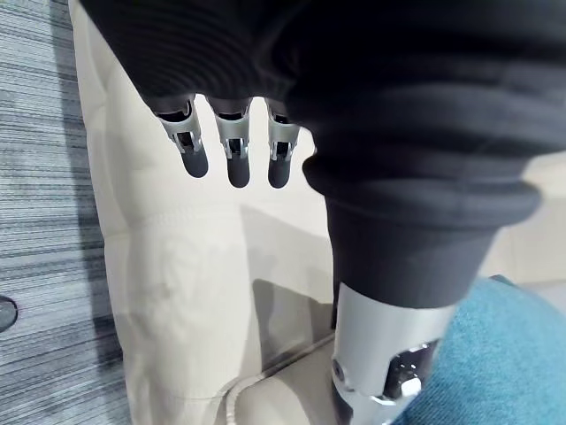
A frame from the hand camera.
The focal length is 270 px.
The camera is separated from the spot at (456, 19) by 3.8 cm.
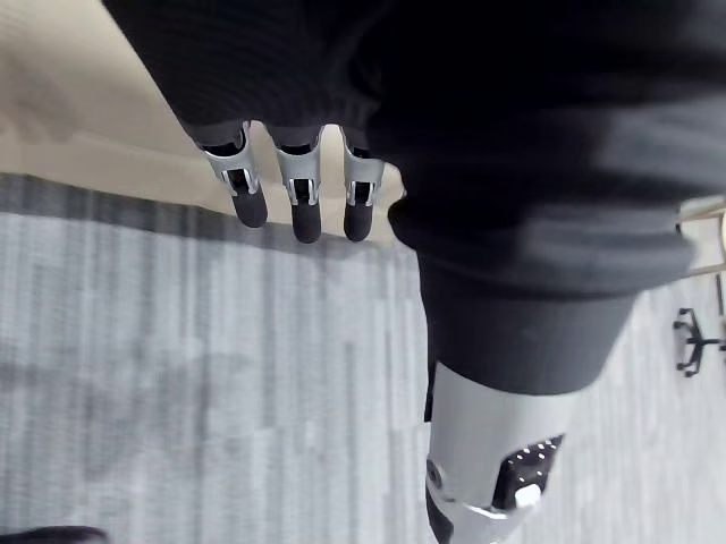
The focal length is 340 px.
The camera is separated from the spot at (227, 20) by 5.4 cm.
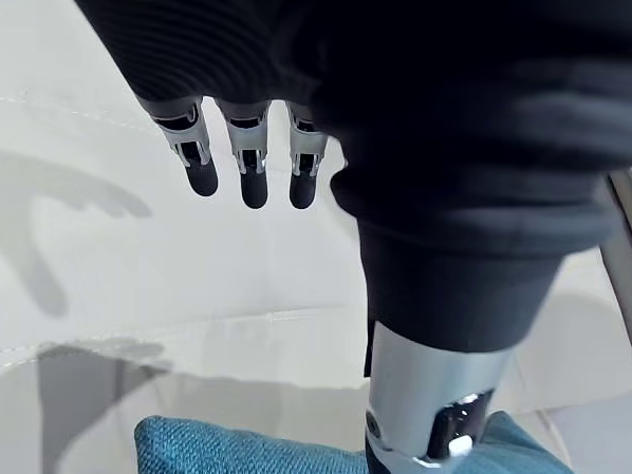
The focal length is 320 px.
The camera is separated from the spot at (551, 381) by 45.5 cm.
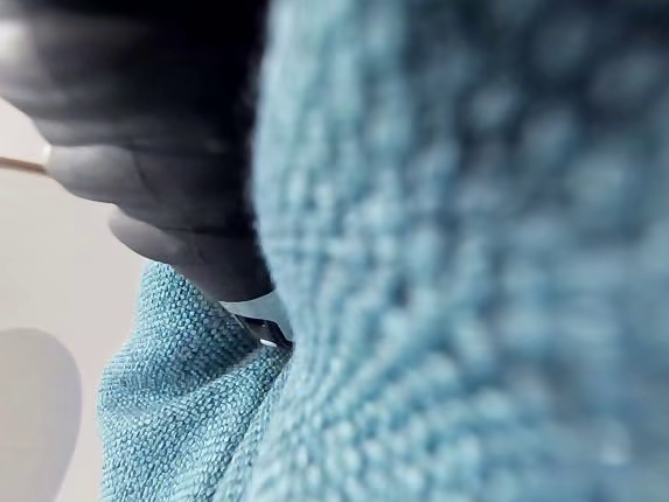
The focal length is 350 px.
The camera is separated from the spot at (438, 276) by 4.7 cm.
